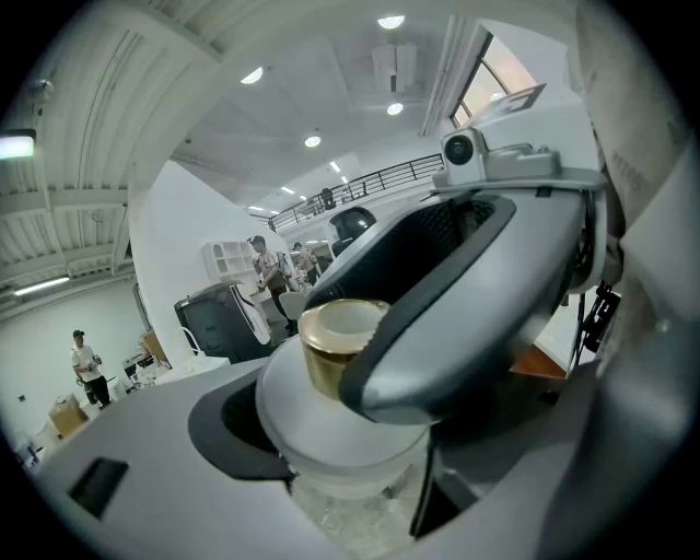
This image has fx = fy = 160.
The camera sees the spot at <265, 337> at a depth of 174 centimetres.
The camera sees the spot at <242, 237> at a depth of 335 centimetres.
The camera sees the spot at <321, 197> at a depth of 634 centimetres.
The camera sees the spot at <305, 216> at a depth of 653 centimetres.
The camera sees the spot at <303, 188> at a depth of 650 centimetres.
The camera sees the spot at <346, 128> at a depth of 458 centimetres.
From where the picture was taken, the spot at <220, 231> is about 277 centimetres away.
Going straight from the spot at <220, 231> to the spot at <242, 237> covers 60 centimetres.
